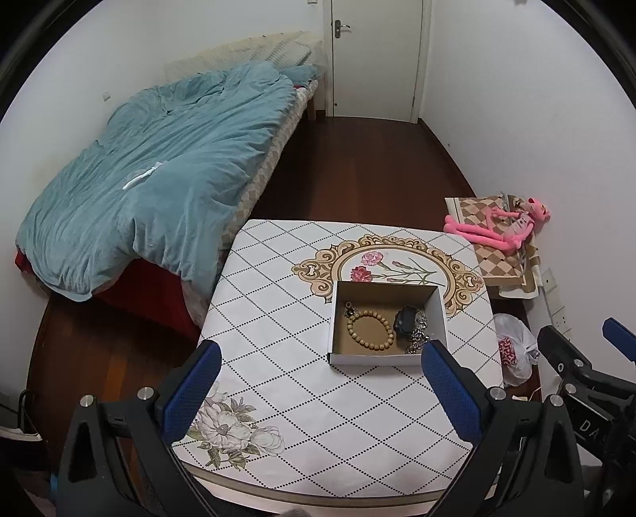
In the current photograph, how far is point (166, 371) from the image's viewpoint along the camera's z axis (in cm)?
76.8

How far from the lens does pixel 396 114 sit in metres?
2.011

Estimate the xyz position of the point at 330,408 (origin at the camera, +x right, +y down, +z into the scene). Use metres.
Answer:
(0.017, 0.215, 0.337)

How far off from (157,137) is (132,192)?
0.647 metres

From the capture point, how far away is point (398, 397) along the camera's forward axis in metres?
0.341

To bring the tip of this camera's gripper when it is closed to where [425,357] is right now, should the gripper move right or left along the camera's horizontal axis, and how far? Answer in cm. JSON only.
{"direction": "right", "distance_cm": 5.2}

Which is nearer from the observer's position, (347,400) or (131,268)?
(347,400)

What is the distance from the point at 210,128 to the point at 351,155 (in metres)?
1.167

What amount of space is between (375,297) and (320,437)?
252 millimetres

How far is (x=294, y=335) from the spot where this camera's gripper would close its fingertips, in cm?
29.4

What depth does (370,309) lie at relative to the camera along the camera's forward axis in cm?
43.1

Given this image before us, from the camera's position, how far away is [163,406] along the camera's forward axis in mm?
61

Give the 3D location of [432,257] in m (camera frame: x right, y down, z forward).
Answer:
(0.250, -0.029, 0.500)

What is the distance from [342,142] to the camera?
1.746 metres

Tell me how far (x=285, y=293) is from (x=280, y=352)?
4.61 inches

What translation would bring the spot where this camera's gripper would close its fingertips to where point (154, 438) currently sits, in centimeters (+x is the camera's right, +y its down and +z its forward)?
(-4.7, 1.4, -8.5)

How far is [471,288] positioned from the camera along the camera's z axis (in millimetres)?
449

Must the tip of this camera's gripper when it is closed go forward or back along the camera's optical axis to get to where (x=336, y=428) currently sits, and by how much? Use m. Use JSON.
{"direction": "forward", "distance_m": 0.187}

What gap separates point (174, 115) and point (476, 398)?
1.702 meters

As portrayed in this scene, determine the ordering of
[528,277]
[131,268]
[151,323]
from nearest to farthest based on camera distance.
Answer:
[131,268]
[528,277]
[151,323]

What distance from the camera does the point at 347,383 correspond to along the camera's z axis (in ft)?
1.179

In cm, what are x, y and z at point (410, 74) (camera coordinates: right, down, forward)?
(85.0, -182.1, 161.5)

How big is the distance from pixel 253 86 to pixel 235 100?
0.237 metres

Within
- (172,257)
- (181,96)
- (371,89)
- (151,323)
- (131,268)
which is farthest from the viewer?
(371,89)

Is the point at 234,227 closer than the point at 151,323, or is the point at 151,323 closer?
the point at 234,227

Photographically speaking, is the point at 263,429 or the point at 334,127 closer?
the point at 263,429

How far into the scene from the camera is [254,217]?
4.079 feet
